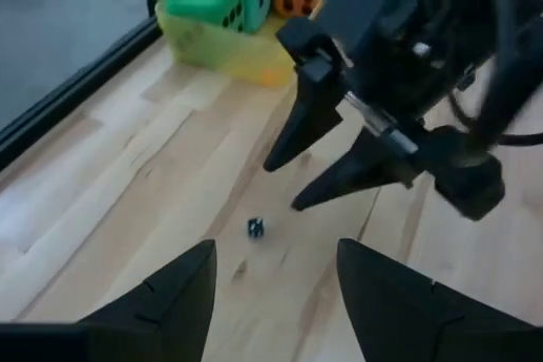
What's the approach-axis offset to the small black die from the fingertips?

The small black die: 7.4 in.

